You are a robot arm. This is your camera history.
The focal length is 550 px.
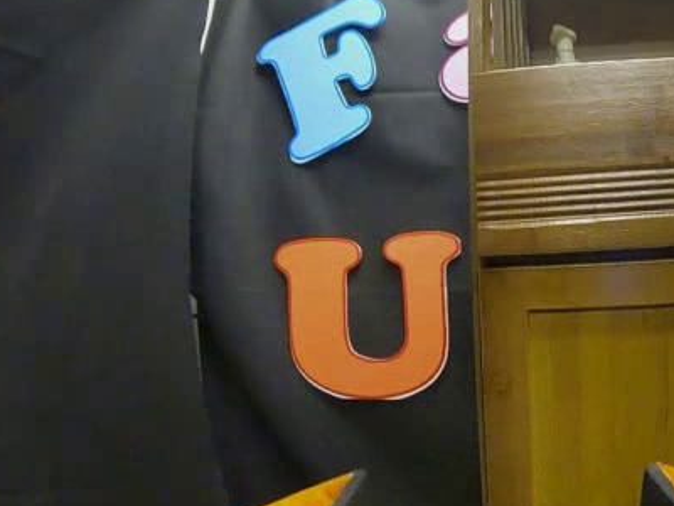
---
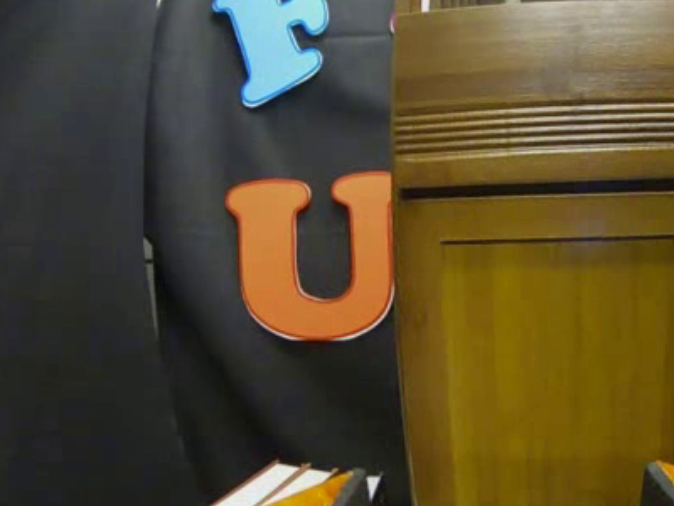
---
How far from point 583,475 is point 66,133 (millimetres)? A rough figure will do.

841mm

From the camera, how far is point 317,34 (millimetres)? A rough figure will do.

893mm

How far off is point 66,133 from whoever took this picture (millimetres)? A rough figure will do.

762mm

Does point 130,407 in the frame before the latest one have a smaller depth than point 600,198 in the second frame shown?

no

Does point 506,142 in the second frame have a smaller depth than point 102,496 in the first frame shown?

yes

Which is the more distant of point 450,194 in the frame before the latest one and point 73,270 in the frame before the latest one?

point 450,194 in the frame before the latest one

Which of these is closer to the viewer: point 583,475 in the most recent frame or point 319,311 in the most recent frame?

point 583,475 in the most recent frame

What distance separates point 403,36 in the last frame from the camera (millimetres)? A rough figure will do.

365mm

